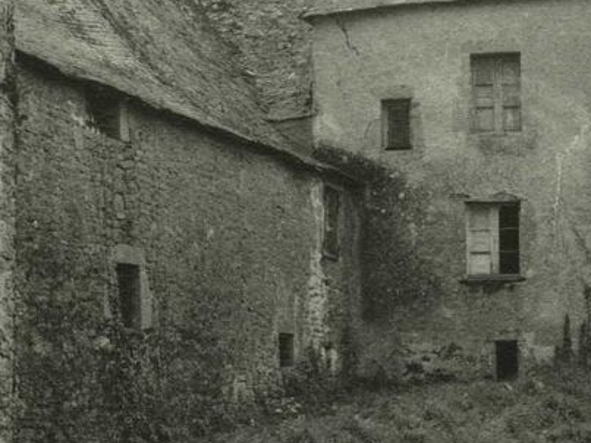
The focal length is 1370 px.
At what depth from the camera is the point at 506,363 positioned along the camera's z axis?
22632 mm

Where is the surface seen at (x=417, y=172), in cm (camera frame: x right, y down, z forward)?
(206, -83, 2316)

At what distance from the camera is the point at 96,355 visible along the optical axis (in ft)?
49.6

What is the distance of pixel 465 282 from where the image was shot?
22.6 meters

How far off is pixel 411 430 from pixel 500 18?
8.27 metres

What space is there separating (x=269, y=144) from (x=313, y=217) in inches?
83.3

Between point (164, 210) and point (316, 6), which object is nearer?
point (164, 210)

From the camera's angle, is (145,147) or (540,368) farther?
(540,368)

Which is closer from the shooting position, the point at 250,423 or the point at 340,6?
the point at 250,423

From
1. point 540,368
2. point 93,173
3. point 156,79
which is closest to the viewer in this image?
point 93,173

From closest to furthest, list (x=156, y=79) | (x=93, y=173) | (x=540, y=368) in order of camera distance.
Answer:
(x=93, y=173)
(x=156, y=79)
(x=540, y=368)

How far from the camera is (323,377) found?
855 inches

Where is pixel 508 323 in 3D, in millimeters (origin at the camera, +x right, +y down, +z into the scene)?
(3469, 1659, 22427)

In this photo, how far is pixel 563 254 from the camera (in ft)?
72.8

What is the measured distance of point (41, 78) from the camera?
14.5 metres

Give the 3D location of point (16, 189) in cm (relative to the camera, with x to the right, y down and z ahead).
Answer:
(-279, -32, 1383)

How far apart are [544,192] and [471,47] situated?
8.84 ft

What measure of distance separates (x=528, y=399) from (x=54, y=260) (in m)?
8.02

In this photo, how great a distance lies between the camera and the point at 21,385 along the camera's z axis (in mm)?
13580

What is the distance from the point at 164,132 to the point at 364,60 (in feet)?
22.6

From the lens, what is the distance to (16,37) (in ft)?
48.0

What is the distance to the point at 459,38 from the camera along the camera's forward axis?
22.7 meters

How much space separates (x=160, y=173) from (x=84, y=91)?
6.33 ft
